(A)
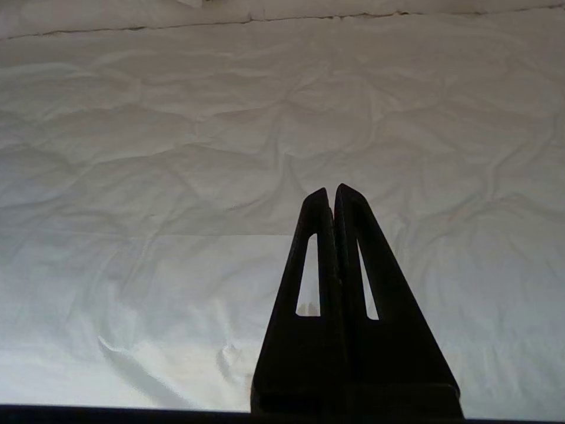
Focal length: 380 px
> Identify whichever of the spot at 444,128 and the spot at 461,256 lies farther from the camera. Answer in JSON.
{"answer": "spot at 444,128"}
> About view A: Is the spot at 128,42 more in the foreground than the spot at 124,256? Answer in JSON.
{"answer": false}
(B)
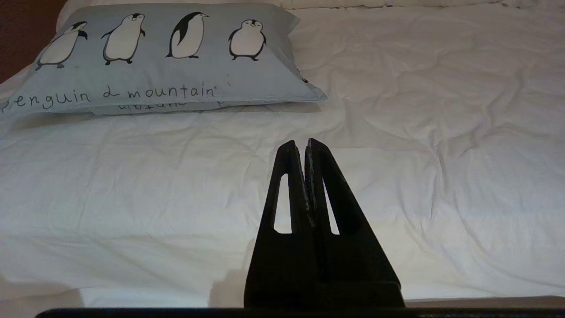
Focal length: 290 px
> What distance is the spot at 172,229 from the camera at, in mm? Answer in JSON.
{"answer_mm": 395}
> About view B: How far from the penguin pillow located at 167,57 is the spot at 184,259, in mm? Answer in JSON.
{"answer_mm": 347}
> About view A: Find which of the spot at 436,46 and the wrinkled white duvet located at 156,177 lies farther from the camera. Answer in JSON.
{"answer": "spot at 436,46"}
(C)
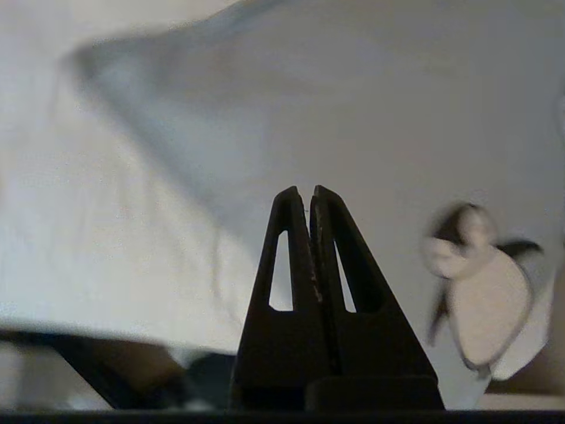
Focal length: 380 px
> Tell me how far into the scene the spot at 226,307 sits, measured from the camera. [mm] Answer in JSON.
{"answer_mm": 366}
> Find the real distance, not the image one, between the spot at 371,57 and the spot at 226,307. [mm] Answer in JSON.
{"answer_mm": 279}
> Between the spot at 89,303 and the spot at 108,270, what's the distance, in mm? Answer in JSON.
{"answer_mm": 36}
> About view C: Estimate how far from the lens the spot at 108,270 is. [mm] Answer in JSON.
{"answer_mm": 346}
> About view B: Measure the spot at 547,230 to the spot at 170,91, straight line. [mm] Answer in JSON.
{"answer_mm": 630}
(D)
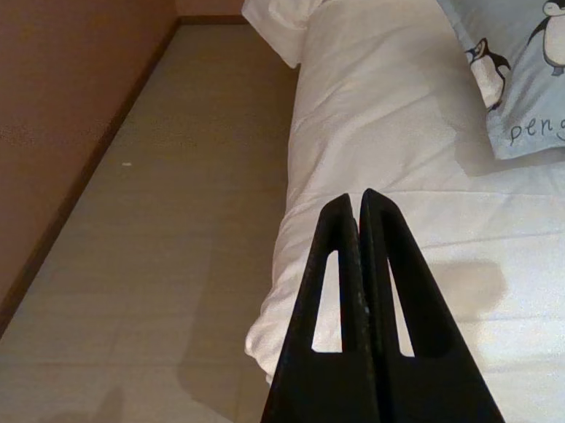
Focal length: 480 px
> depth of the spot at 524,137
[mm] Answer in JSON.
{"answer_mm": 465}
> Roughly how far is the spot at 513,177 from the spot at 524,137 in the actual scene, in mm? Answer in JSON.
{"answer_mm": 53}
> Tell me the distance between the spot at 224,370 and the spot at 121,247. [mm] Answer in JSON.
{"answer_mm": 477}
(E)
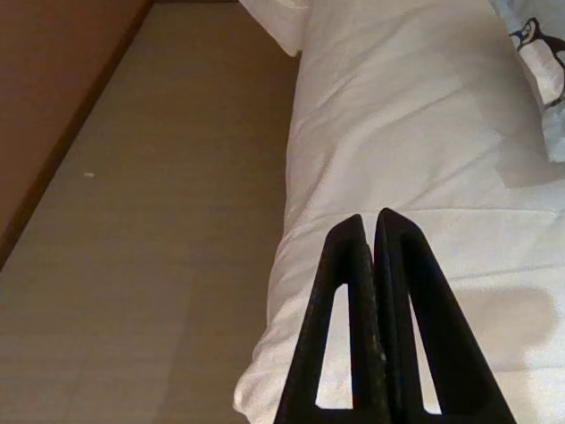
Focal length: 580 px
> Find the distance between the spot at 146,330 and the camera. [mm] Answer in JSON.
{"answer_mm": 1151}
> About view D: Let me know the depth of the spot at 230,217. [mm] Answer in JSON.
{"answer_mm": 1331}
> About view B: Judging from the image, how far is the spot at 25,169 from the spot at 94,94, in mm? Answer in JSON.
{"answer_mm": 160}
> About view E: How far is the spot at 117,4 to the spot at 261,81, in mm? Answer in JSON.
{"answer_mm": 611}
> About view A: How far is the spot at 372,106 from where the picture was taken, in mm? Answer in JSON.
{"answer_mm": 681}
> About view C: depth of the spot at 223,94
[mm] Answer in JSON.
{"answer_mm": 357}
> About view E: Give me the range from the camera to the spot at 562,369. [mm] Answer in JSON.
{"answer_mm": 387}
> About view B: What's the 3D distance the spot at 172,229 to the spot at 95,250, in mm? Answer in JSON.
{"answer_mm": 115}
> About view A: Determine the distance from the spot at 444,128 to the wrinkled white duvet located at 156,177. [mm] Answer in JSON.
{"answer_mm": 450}
